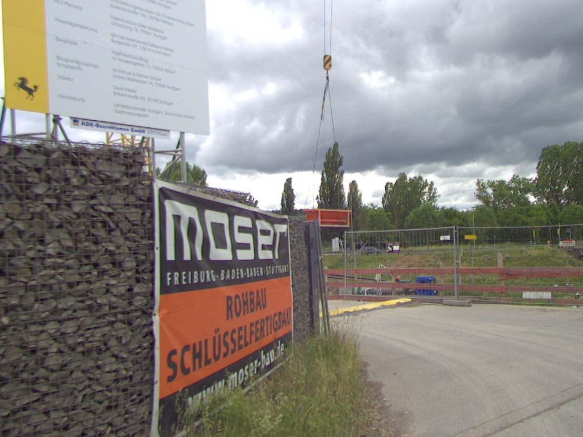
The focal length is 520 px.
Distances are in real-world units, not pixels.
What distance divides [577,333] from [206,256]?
7089 mm

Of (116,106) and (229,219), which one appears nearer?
(229,219)

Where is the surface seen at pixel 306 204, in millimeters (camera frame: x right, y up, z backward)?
(959, 868, -33372)

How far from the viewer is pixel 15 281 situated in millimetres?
3018

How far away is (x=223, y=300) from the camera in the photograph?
444cm

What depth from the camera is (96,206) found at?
333cm

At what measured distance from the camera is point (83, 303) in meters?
3.23

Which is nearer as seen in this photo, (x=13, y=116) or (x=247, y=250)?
(x=247, y=250)

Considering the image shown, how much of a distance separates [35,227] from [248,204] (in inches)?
96.4

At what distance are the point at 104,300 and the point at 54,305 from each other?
11.4 inches

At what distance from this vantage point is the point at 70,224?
3.24 meters

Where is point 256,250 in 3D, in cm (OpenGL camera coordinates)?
(-35, -32, -539)

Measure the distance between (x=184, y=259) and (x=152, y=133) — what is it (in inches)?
186

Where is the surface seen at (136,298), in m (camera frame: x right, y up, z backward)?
(-0.99, -0.50, -3.44)

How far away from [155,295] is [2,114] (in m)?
4.99

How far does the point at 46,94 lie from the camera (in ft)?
23.0

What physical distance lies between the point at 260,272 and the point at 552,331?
5.93 m

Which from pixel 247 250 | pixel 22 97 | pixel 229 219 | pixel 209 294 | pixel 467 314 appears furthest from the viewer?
pixel 467 314

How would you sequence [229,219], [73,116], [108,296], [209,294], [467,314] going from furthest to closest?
[467,314] → [73,116] → [229,219] → [209,294] → [108,296]

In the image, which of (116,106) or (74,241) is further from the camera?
(116,106)

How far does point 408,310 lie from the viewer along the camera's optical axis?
12057mm

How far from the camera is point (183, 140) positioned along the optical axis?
8971 mm

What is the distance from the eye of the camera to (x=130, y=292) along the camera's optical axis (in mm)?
3434
